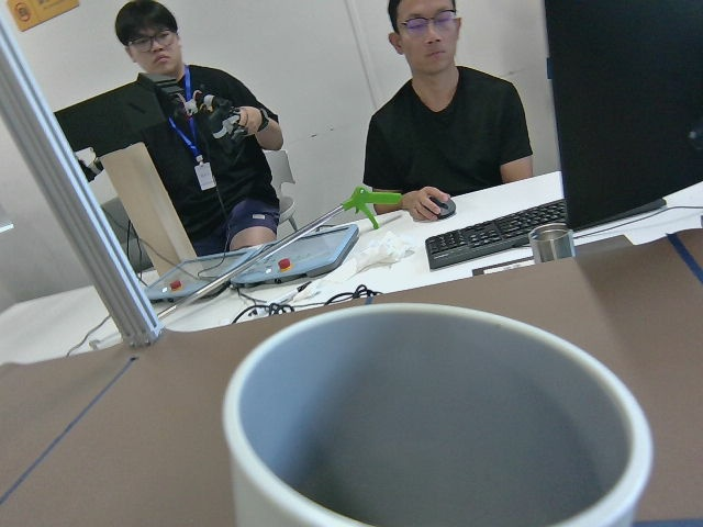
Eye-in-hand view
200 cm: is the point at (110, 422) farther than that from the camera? no
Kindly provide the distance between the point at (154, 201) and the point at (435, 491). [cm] approx 148.0 cm
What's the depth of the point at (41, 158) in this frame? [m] Depth: 0.725 m.
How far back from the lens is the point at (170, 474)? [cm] About 53.2 cm from the camera.
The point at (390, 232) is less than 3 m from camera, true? yes
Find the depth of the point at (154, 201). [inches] Its depth is about 58.4 in.
